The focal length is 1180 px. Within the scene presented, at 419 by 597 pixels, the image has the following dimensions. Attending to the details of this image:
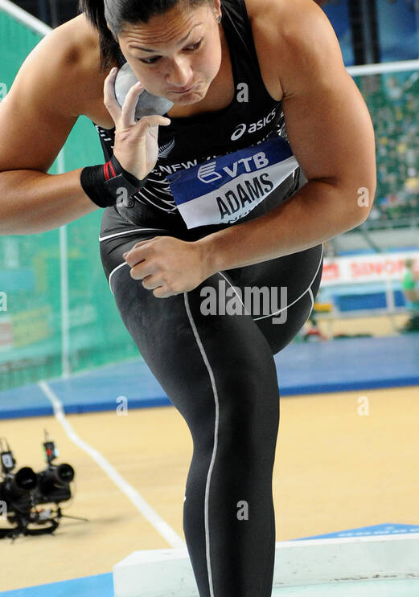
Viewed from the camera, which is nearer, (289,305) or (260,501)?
(260,501)

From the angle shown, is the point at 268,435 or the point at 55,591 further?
the point at 55,591

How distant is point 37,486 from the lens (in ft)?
14.2

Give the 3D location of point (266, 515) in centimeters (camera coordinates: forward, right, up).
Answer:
(193, 9, -36)

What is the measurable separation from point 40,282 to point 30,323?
442 mm

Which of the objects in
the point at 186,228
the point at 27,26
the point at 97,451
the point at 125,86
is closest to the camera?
the point at 125,86

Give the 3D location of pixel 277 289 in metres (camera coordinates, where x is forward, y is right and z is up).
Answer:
(2.30, 0.13, 0.02)

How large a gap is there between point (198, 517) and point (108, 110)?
0.68 meters

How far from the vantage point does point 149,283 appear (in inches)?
72.0

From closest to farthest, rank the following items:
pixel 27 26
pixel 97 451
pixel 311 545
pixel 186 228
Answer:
pixel 186 228
pixel 311 545
pixel 97 451
pixel 27 26

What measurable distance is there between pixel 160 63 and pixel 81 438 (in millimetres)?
5567

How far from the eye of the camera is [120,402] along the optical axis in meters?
8.38

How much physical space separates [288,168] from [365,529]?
6.04ft

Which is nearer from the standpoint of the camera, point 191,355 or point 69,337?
point 191,355

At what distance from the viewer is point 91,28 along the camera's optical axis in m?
1.95

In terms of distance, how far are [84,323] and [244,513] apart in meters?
10.2

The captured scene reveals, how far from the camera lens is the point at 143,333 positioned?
209cm

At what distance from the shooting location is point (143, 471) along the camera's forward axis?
5.55 metres

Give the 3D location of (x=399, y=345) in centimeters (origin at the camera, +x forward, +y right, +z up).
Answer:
(1173, 190, -47)

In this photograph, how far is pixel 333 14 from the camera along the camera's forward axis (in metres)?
20.0

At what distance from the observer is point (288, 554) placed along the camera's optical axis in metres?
3.10

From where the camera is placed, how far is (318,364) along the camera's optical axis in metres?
10.6

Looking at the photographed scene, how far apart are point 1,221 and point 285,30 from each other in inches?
22.5
